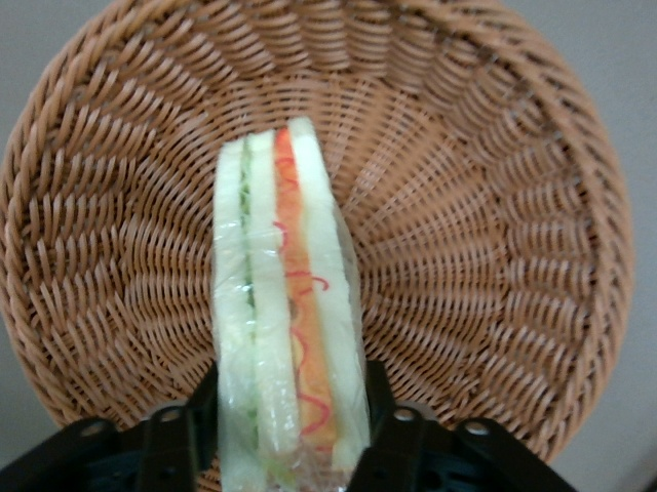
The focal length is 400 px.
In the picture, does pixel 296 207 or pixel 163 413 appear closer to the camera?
pixel 163 413

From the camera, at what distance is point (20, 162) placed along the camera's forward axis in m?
0.175

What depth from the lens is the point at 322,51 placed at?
189 millimetres

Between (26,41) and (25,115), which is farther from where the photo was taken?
(26,41)

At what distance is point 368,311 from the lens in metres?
0.227

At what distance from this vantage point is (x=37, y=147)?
0.175m

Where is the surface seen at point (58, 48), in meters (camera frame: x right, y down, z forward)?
(-0.149, -0.110, 0.216)

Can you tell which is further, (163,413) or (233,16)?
(233,16)

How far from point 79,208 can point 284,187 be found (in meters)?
0.116

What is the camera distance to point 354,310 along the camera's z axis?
6.00 inches

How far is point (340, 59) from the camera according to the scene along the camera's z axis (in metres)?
0.192

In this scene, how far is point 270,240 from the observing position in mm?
153

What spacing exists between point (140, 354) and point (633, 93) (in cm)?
31.0

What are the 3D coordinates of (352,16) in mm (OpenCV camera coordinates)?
(9, -100, 168)

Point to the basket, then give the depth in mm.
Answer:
(482, 257), 213 mm

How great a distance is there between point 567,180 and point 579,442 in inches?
7.25

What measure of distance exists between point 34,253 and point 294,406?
0.502ft

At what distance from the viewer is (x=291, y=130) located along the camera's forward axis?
18.0cm
